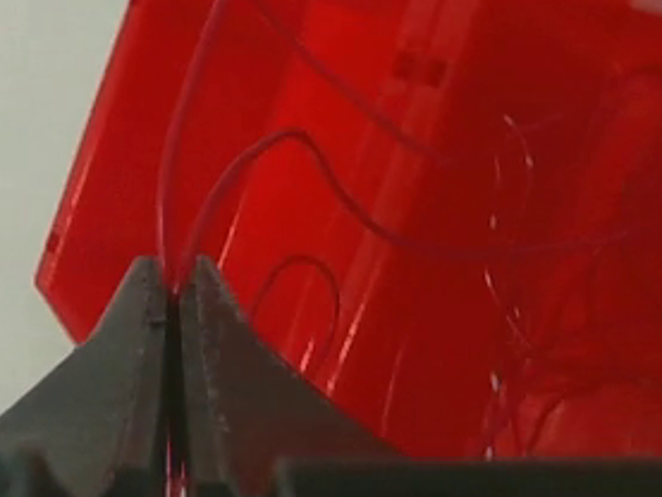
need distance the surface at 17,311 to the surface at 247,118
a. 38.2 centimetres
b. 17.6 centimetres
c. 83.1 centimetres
b.
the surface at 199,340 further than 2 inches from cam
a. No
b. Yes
b.
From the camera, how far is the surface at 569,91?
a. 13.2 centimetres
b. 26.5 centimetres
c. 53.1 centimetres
b.
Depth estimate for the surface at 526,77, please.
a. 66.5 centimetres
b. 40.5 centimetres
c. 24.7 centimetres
c.
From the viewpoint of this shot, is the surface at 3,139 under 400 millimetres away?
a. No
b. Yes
a.
